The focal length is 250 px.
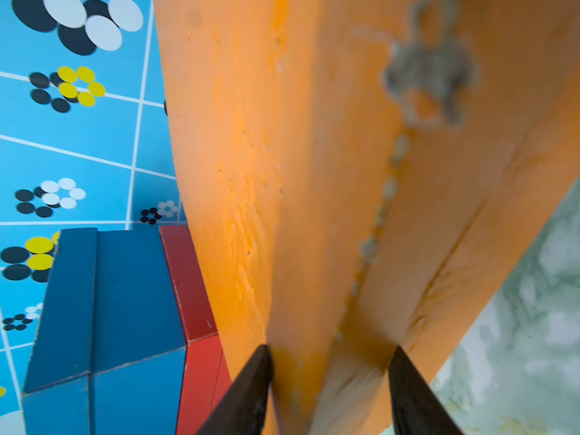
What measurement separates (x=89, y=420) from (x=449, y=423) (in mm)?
346

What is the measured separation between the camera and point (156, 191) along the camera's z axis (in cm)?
56.6

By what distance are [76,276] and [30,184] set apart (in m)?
0.25

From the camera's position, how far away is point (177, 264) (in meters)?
0.39

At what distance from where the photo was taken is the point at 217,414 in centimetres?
6.9

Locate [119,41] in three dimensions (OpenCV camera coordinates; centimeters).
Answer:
(-27.0, -26.3, 44.2)

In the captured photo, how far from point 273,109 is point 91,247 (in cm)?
42.5

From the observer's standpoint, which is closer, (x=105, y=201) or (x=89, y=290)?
(x=89, y=290)

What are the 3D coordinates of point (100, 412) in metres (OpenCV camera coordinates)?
(-0.184, 0.179, 0.279)

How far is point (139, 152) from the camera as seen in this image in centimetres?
52.1

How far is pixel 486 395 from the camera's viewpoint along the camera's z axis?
14.5 centimetres

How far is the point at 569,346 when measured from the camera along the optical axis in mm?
114

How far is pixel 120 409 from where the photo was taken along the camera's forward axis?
11.46 inches

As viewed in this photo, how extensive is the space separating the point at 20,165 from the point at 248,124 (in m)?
0.56

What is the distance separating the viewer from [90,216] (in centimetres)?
53.4

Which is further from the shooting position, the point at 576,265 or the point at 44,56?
the point at 44,56

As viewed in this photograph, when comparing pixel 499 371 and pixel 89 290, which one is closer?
pixel 499 371

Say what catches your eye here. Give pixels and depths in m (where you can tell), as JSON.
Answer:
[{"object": "red shoebox", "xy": [196, 290], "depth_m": 0.353}, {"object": "blue shoebox", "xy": [133, 306], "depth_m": 0.322}, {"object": "orange shoebox", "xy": [337, 169]}]
